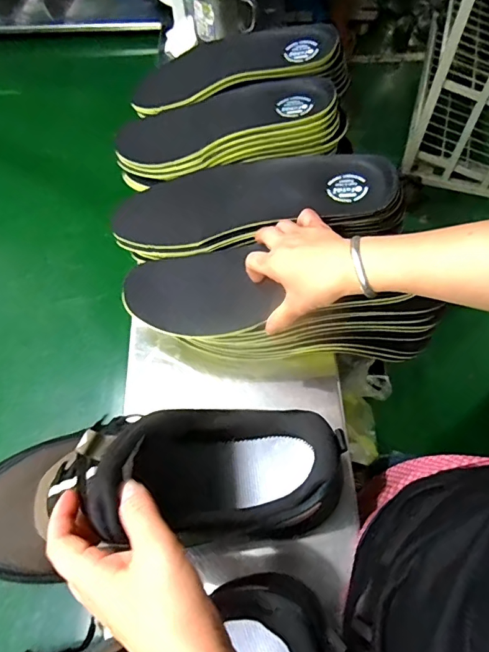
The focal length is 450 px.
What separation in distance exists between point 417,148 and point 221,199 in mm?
1165

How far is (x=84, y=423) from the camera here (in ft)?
1.662

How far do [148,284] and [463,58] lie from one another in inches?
52.02

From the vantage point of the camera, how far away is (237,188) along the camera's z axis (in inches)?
19.79

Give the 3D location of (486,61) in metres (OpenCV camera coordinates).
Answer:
(0.706, -0.773, 1.275)

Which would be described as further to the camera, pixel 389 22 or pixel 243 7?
pixel 389 22

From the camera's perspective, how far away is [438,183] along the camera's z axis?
148.4 centimetres

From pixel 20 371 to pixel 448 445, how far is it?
1.054 metres

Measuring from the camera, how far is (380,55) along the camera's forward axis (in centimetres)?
218.2

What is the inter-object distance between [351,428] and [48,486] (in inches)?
33.83

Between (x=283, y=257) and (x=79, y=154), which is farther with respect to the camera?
(x=79, y=154)

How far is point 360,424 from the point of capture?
1151 mm

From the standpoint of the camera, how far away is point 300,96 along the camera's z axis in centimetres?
52.4

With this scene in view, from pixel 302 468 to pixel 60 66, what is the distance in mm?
844

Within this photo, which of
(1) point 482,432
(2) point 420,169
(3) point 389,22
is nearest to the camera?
(1) point 482,432

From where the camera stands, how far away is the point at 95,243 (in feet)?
2.038

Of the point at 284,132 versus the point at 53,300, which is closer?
the point at 284,132

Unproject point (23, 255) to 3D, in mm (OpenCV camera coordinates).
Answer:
(-301, -97, 626)

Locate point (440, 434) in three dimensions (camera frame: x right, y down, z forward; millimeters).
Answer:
(522, 287, 1185)

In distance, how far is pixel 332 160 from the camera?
0.483 m

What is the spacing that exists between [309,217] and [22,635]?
47.1 cm

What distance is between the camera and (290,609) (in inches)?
11.86

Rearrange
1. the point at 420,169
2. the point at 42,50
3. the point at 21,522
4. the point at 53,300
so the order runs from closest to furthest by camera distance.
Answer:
the point at 21,522 → the point at 53,300 → the point at 42,50 → the point at 420,169
